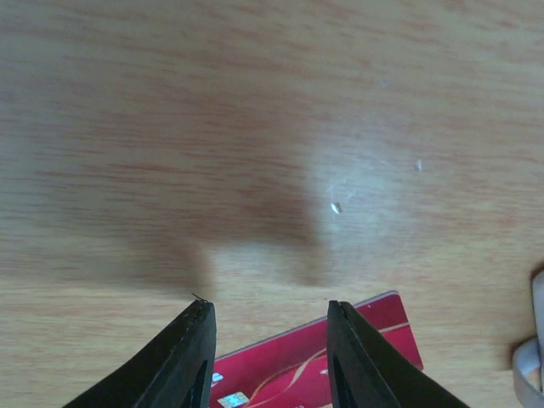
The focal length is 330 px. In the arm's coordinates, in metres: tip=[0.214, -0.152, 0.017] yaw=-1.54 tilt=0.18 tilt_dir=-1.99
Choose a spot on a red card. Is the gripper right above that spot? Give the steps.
Red card: at (280, 371)
Where the gripper would land: (266, 292)
Error right in the image ≈ 0.005 m
Error up in the image ≈ -0.043 m
Image right, in the arm's axes = (cos(yaw), sin(yaw)) = (cos(-1.54), sin(-1.54)) = (0.031, -1.000)
Image up, in the arm's axes = (-sin(yaw), cos(yaw)) = (1.000, 0.031)
Move = error right × image right + error up × image up = 0.005 × (0.031, -1.000) + (-0.043) × (1.000, 0.031) = (-0.043, -0.006) m
Target = tip + move = (0.214, -0.152) + (-0.043, -0.006) = (0.171, -0.158) m
Distance to move = √((-0.043)² + (-0.006)²) = 0.043 m
Lined up (within 0.02 m)? 0.043 ≥ 0.02, so no
